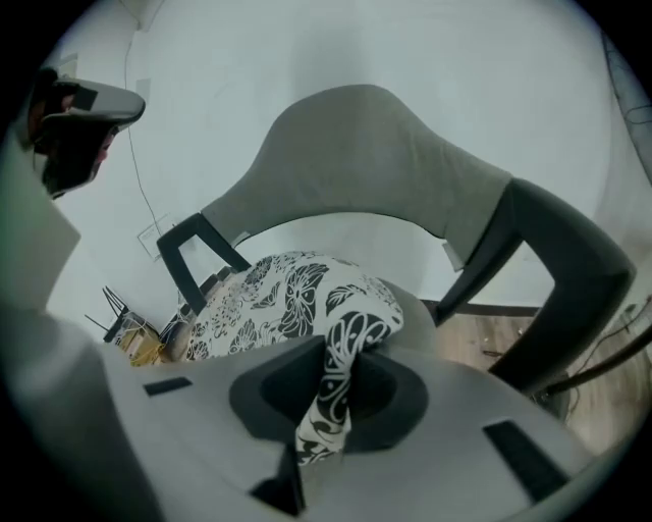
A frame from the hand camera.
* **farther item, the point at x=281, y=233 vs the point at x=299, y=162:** the point at x=281, y=233
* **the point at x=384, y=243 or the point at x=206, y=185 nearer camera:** the point at x=384, y=243
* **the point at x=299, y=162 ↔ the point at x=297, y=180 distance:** 1.5in
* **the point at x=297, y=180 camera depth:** 11.8in
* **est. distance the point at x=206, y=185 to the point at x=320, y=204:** 30.8in
